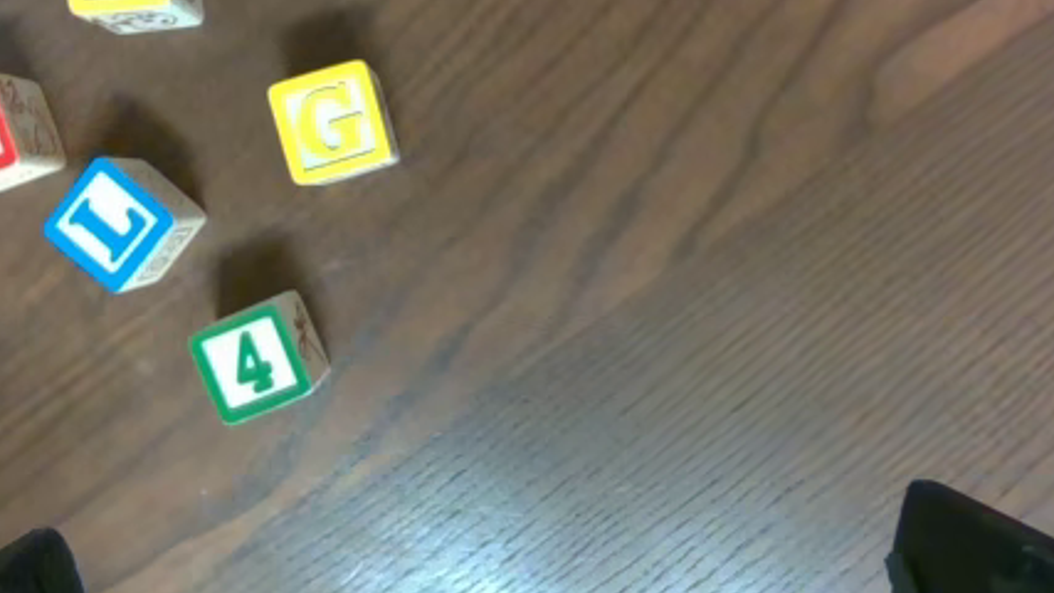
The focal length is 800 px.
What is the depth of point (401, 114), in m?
0.27
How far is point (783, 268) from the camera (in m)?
0.27
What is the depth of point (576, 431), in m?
0.28
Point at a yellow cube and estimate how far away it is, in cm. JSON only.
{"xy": [329, 109], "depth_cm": 23.5}
